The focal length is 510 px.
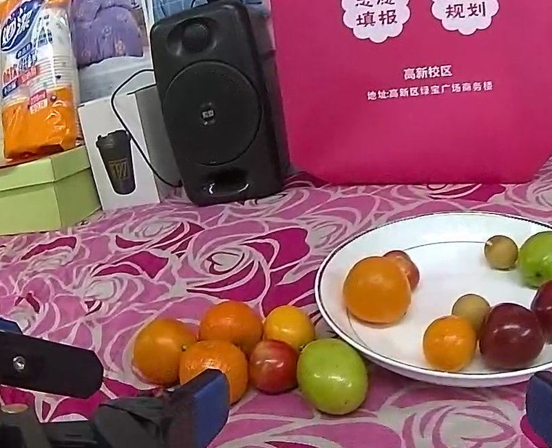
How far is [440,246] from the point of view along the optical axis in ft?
1.287

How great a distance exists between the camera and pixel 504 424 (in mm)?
217

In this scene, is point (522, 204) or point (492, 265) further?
point (522, 204)

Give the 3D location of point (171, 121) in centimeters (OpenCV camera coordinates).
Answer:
(-12.2, -11.5, 57.0)

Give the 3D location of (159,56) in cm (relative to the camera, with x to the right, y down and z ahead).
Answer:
(-13.7, -18.6, 54.9)

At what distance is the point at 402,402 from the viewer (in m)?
0.254

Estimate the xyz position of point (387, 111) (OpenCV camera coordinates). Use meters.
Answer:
(0.110, -0.115, 0.505)

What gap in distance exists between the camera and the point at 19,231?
0.637 metres

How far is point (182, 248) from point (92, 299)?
0.107 meters

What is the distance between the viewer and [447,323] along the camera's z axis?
0.269m

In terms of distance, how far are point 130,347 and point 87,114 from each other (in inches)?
15.36

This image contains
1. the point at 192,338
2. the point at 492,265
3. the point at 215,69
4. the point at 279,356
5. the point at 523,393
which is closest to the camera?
the point at 523,393

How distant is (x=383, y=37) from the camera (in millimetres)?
486

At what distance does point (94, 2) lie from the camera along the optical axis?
0.666 m

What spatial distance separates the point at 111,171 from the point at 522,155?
1.626 feet

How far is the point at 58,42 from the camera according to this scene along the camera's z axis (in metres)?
0.634

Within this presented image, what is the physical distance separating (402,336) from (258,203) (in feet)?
0.973

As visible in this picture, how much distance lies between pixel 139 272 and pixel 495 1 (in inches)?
16.93

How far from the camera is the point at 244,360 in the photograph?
0.937 feet

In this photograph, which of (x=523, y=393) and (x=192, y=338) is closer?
(x=523, y=393)

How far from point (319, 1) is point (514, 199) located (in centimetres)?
27.9

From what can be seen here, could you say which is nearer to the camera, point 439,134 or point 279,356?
point 279,356

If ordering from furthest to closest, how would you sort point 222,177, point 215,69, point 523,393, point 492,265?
1. point 222,177
2. point 215,69
3. point 492,265
4. point 523,393
